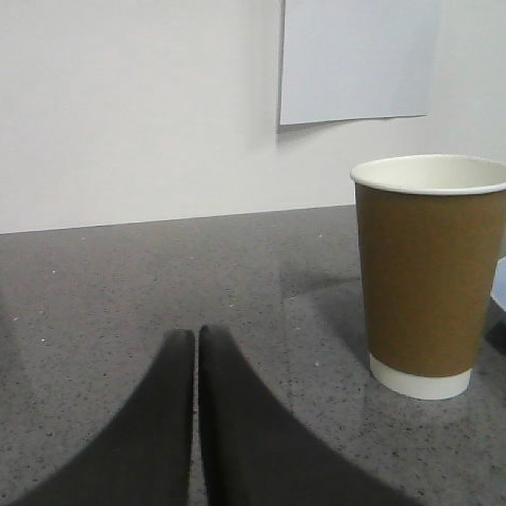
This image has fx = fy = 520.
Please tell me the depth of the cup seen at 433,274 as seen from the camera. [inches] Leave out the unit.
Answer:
11.1
